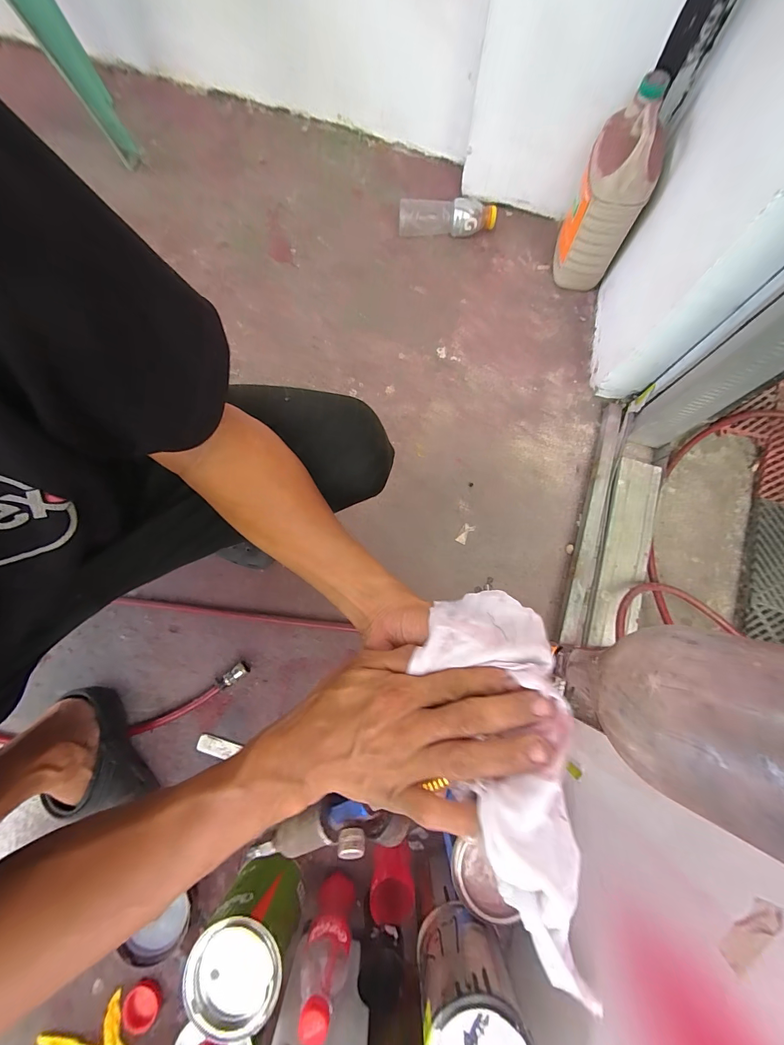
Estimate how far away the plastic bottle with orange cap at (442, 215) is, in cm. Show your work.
Edges: (398, 217), (497, 217)
Real size ≈ 21.9 cm
Apparent size = 497 − 398 = 99 px
Focal length ≈ 360 px
Distance = focal length × real size ÷ apparent size = 360 × 21.9 ÷ 99 = 79.6 cm
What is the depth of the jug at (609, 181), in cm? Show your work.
Edges: (663, 71), (574, 291)
Real size ≈ 44.8 cm
Apparent size = √((663 − 574)² + (291 − 71)²) = 237 px
Distance = focal length × real size ÷ apparent size = 360 × 44.8 ÷ 237 = 68.1 cm
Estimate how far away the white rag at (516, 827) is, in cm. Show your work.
Edges: (469, 592), (592, 1015)
Real size ≈ 28.9 cm
Apparent size = √((592 − 469)² + (1015 − 592)²) = 441 px
Distance = focal length × real size ÷ apparent size = 360 × 28.9 ÷ 441 = 23.6 cm
